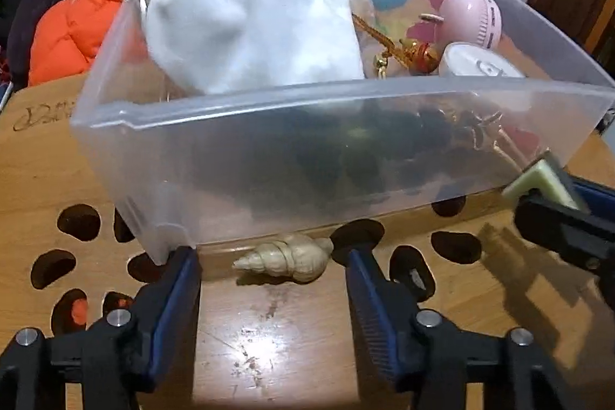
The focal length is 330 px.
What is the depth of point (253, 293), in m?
0.12
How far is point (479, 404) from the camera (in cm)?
8.5
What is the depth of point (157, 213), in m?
0.10
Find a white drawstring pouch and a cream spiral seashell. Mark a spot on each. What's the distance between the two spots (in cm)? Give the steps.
White drawstring pouch: pixel (253, 11), depth ≈ 10.4 cm
Cream spiral seashell: pixel (288, 265), depth ≈ 11.5 cm
Offset across the image ≈ 8.9 cm
Depth offset = 11.5 − 10.4 = 1.1 cm
Total distance = √(offset across the image² + depth offset²) = √(8.9² + 1.1²) = 9.0 cm
